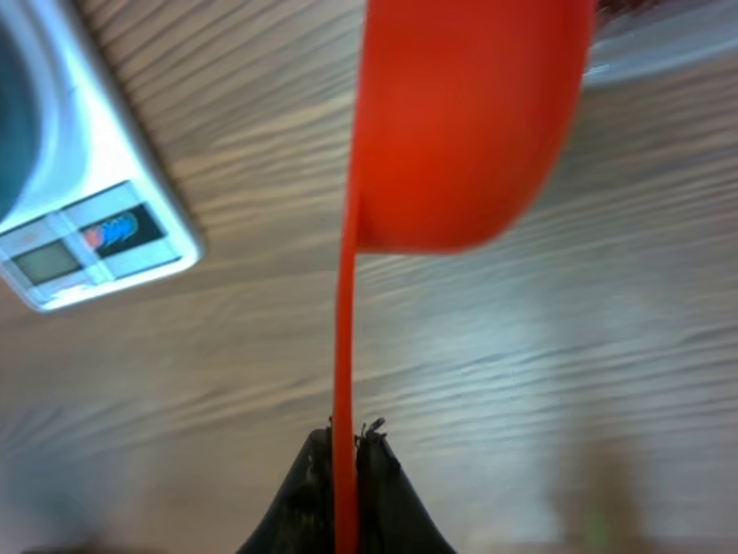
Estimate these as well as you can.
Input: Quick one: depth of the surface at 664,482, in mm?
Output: The range from the camera to the surface at 664,482 is 302 millimetres.
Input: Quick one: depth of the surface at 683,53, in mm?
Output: The range from the camera to the surface at 683,53 is 150 millimetres.
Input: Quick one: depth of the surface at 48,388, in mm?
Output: The range from the camera to the surface at 48,388 is 422 millimetres.
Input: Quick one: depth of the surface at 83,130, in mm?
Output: The range from the camera to the surface at 83,130 is 266 millimetres.
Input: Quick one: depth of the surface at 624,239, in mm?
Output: The range from the camera to the surface at 624,239 is 244 millimetres.
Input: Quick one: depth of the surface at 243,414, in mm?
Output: The range from the camera to the surface at 243,414 is 373 millimetres.
